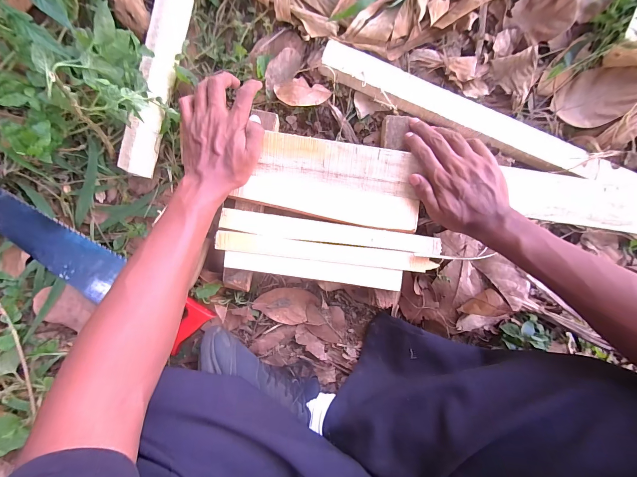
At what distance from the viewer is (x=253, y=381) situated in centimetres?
41.4

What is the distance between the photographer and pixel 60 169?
0.407m

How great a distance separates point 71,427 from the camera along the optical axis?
192mm

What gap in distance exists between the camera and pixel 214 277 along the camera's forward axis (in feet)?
1.477

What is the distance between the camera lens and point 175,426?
297 mm

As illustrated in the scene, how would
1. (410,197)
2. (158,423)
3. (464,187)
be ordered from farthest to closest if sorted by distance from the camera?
(410,197)
(464,187)
(158,423)

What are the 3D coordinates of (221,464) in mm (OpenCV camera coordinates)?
(-104, 242, 306)

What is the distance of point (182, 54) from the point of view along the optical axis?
0.393 m

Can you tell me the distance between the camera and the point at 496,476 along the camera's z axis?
0.922 ft

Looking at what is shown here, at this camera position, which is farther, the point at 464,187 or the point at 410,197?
the point at 410,197

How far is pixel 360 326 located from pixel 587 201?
35.4 centimetres

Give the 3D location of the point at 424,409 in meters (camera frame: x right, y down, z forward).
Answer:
(0.124, 0.201, 0.334)

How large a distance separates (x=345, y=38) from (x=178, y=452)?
0.535m

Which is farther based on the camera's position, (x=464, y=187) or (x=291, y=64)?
(x=291, y=64)

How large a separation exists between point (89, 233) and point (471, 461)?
56.2cm

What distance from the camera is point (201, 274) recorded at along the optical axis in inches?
17.38

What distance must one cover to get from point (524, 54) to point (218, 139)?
0.417m

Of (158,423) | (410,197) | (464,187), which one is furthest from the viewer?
(410,197)

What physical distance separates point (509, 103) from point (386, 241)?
0.848 feet

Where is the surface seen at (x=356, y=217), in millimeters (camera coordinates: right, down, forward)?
(53, -29, 395)

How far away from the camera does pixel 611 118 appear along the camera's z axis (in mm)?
376

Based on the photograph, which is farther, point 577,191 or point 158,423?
point 577,191

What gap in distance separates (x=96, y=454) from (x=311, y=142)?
0.354 meters
